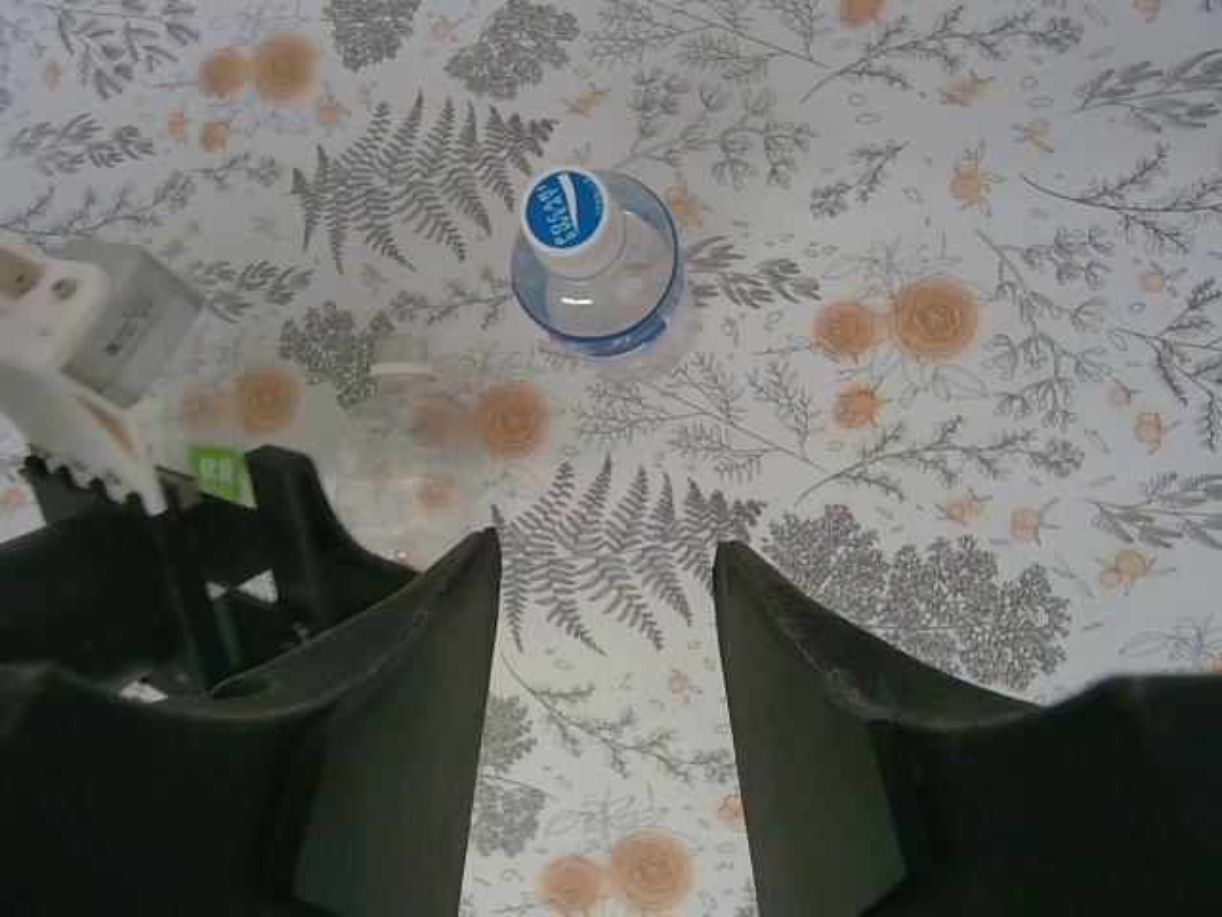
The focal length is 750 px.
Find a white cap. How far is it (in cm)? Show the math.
Pixel: (569, 211)
Edge pixels: (542, 176), (603, 269)
Size in the image = √((603 − 542)² + (269 − 176)²) = 111 px
Real size ≈ 3.4 cm
Distance = focal length × real size ÷ size in the image = 750 × 3.4 ÷ 111 = 23.0 cm
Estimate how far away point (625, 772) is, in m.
0.375
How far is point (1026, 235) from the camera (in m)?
0.353
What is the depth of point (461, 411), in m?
0.402
